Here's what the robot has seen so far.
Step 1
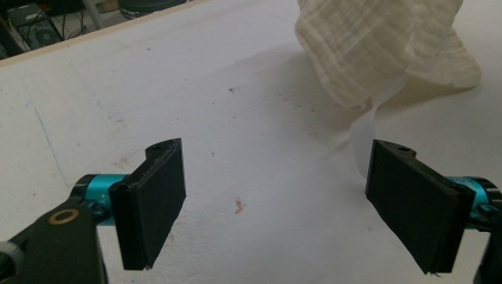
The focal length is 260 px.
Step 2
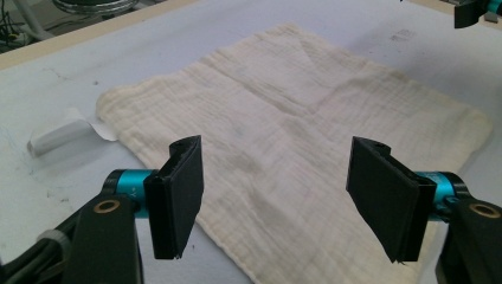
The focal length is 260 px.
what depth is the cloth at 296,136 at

0.244 m

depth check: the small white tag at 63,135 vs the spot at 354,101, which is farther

The spot at 354,101

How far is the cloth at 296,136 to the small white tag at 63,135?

0.214 m

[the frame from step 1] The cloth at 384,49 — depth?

0.190 m

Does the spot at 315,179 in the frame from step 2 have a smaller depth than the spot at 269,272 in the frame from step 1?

No

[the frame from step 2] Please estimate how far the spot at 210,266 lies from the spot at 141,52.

0.273 m

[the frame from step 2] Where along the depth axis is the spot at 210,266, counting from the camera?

0.167 m

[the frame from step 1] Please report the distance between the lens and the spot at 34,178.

0.206 m

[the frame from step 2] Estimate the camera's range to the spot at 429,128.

0.260 m

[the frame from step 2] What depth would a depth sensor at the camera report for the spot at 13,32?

1.420 m

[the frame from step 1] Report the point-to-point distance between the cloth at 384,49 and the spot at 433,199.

0.155 m

